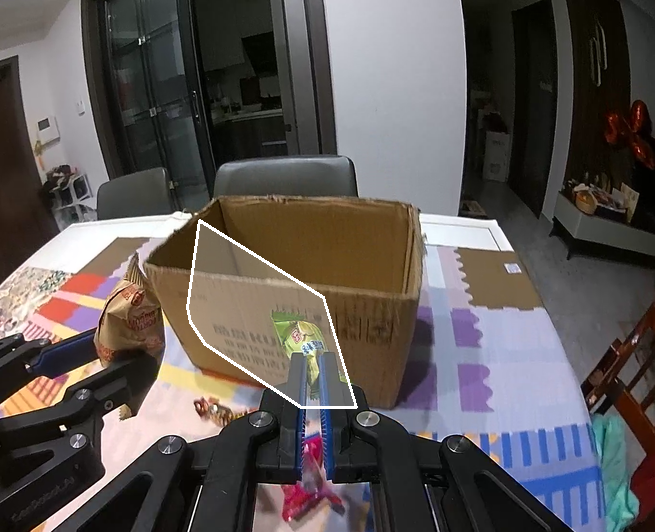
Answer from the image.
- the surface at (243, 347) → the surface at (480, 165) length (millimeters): 3558
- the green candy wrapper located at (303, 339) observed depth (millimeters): 130
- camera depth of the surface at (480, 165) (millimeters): 3004
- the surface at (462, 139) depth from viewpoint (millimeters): 1147
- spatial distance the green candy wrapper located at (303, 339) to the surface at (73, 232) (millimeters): 1131
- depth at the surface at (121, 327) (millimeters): 111
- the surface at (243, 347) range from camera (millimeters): 249
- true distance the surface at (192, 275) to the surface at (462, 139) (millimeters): 1307
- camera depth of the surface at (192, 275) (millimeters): 209
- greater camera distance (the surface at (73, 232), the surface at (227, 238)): surface at (73, 232)
